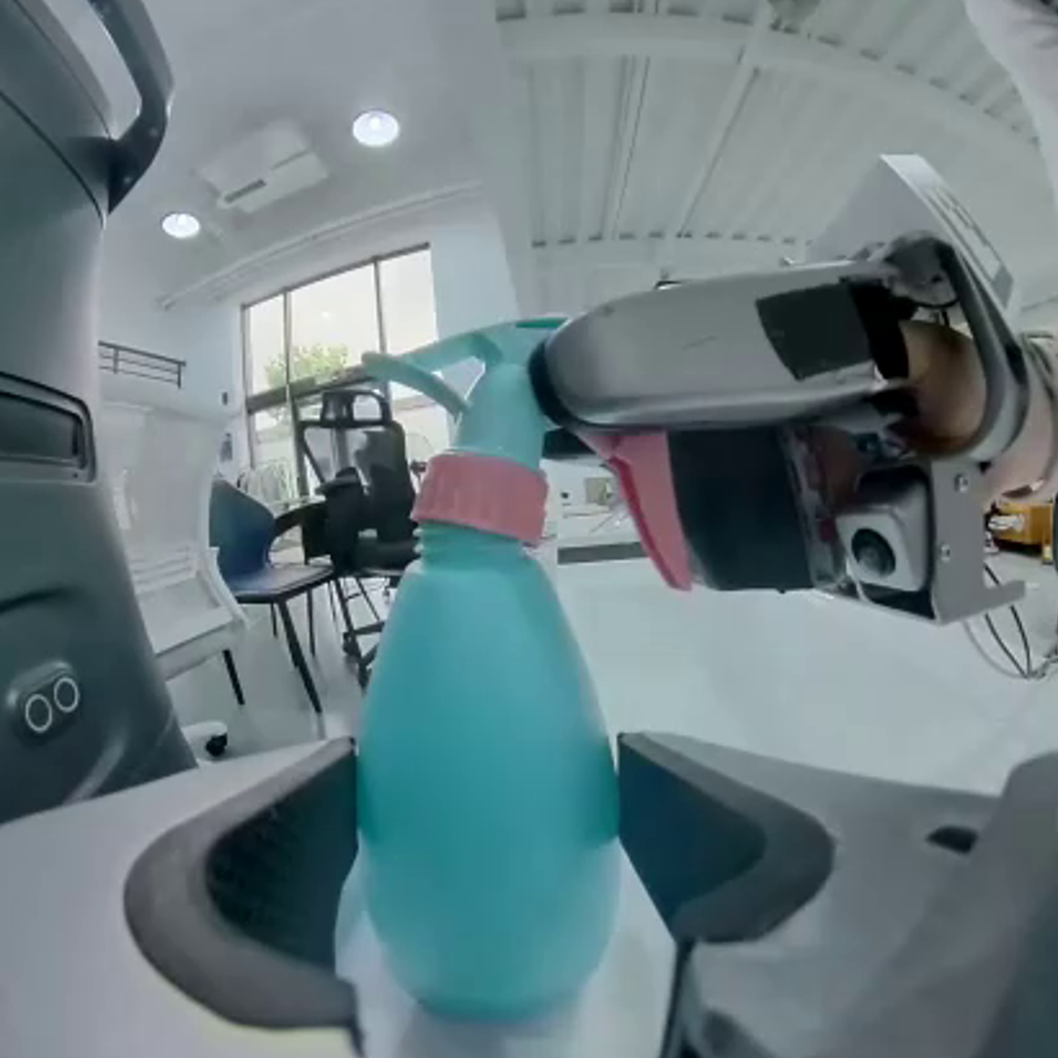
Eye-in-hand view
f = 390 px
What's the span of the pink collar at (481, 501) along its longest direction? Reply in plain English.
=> The physical length of the pink collar at (481, 501) comes to roughly 3 cm.
